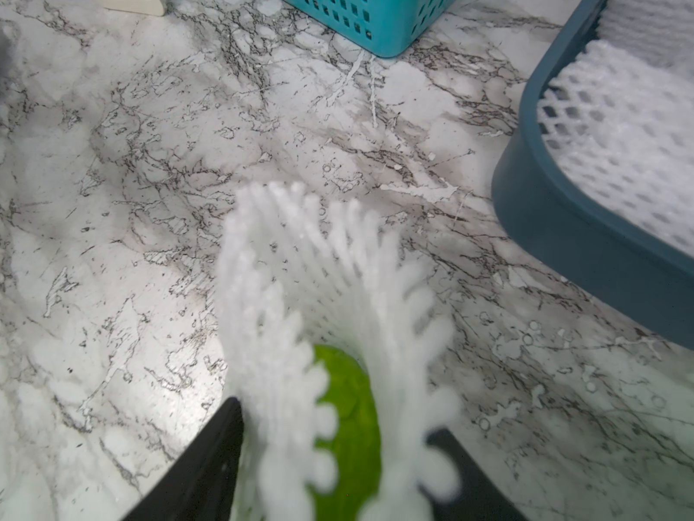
- the spot at (25, 341) distance from viewpoint: 176 mm
- closest between the spot at (230, 72) and the spot at (553, 476): the spot at (553, 476)
- the spot at (179, 399) camera range: 163 mm
